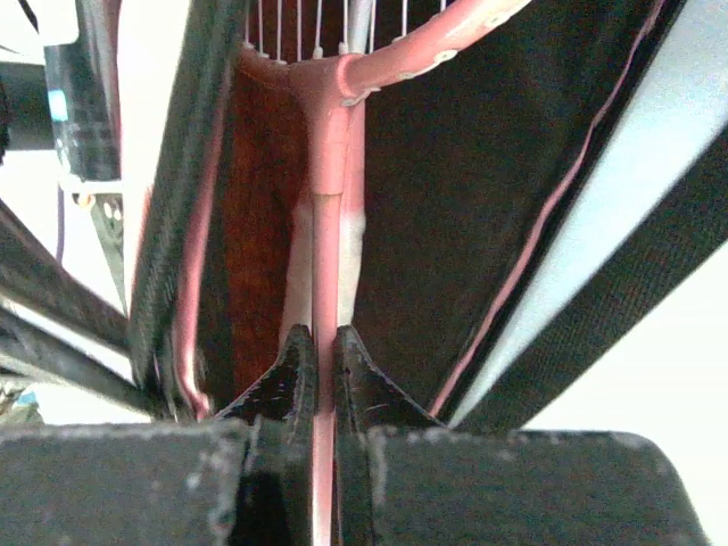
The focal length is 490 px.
Does the surface at x=75, y=360 appear deeper in the image than the pink racket at x=333, y=171? Return a boolean.
false

Which one is more in the foreground, the surface at x=491, y=166 or the surface at x=309, y=350?
surface at x=309, y=350

Is the surface at x=478, y=203 nearer to the camera than the surface at x=609, y=187, or the other way round?
surface at x=609, y=187

Work out how far the surface at x=309, y=350 is from the pink racket at x=333, y=171. In millimeters, please. Roughly is fine. Leave out the unit.
44

